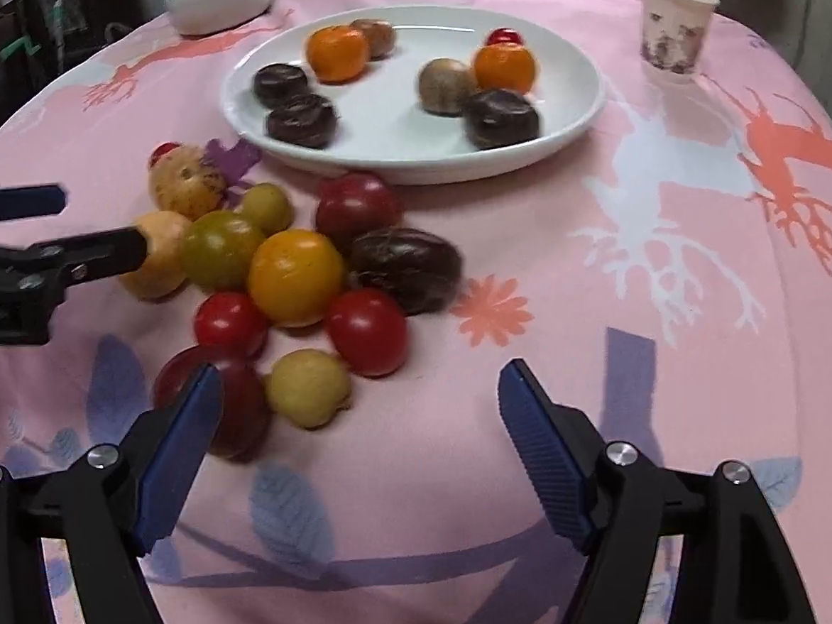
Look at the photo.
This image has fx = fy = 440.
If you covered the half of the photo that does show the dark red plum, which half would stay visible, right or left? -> Right
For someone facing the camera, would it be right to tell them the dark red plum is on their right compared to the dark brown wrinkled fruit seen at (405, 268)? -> Yes
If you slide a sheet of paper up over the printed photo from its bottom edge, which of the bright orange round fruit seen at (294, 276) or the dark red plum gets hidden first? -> The dark red plum
